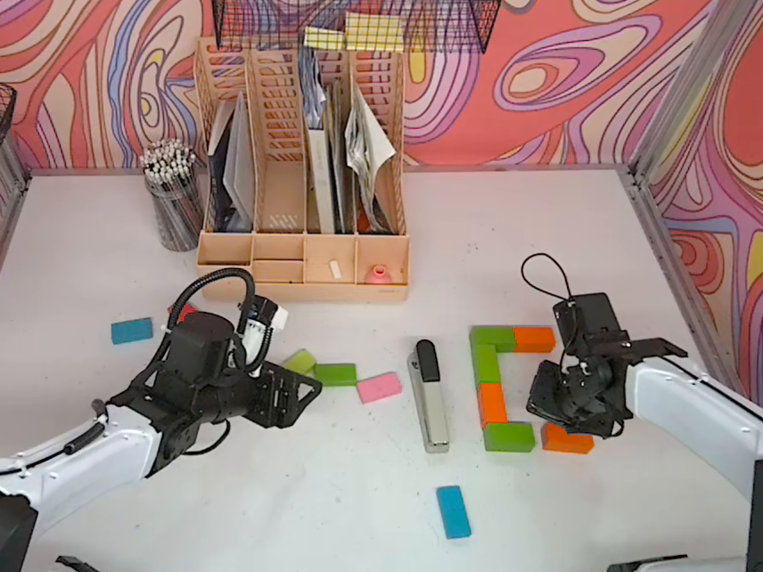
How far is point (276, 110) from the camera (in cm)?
117.8
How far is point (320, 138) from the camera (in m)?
0.866
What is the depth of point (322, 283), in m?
1.019
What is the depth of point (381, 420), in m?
0.924
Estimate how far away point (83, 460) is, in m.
0.539
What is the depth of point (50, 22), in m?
1.034
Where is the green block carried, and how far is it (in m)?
(489, 362), 0.965 m
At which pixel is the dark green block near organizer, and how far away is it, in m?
(497, 437), 0.902 m
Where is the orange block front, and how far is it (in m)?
(493, 410), 0.907 m
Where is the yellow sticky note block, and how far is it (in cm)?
(356, 35), 84.6 cm
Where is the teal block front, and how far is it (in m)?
(452, 505), 0.842 m
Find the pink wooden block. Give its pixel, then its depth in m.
(373, 388), 0.942 m
